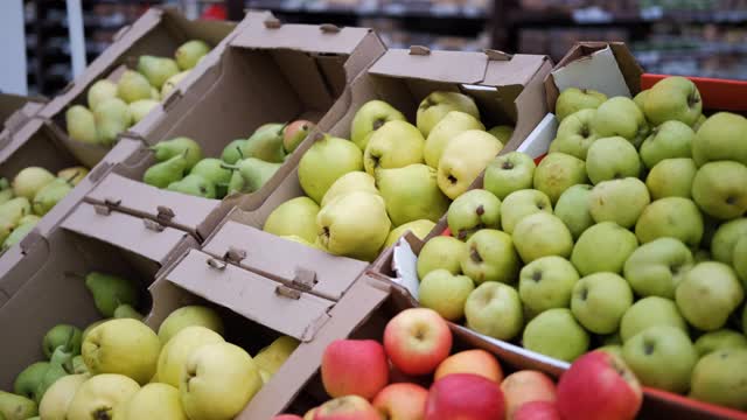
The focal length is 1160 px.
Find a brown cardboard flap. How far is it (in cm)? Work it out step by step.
Location: (251, 295)
Edge pixels: (174, 266), (323, 323)
Size in the image = √((323 − 174)² + (323 − 266)²) = 160 px
Physical size ≈ 17.8 cm
Depth = focal length × physical size / size in the image = 1160 × 17.8 / 160 = 129.1 cm
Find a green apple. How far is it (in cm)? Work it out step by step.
Location: (123, 349)
Edge pixels: (83, 344), (158, 354)
Size in the image = √((158 − 83)² + (354 − 344)²) = 76 px
Physical size ≈ 8.6 cm
Depth = focal length × physical size / size in the image = 1160 × 8.6 / 76 = 131.3 cm
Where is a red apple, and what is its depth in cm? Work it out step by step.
Location: (417, 341)
Edge pixels: (389, 357), (447, 324)
Size in the image = √((447 − 389)² + (357 − 324)²) = 67 px
Physical size ≈ 6.6 cm
Depth = focal length × physical size / size in the image = 1160 × 6.6 / 67 = 114.3 cm
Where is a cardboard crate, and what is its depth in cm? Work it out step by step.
Location: (241, 107)
Edge pixels: (117, 208), (364, 28)
Size in the image = √((364 − 117)² + (208 − 28)²) = 306 px
Physical size ≈ 46.5 cm
Depth = focal length × physical size / size in the image = 1160 × 46.5 / 306 = 176.3 cm
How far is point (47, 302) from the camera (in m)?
1.611
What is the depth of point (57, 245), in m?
1.612
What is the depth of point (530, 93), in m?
1.358
